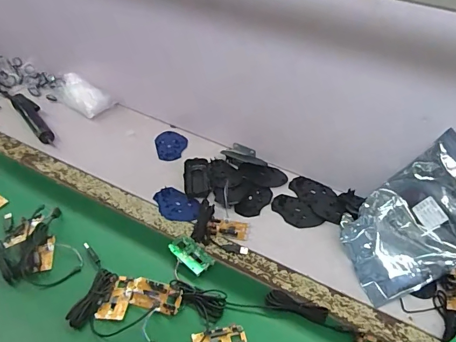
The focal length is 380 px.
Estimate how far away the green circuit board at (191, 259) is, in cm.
65.5
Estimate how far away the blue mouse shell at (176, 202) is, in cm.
76.2
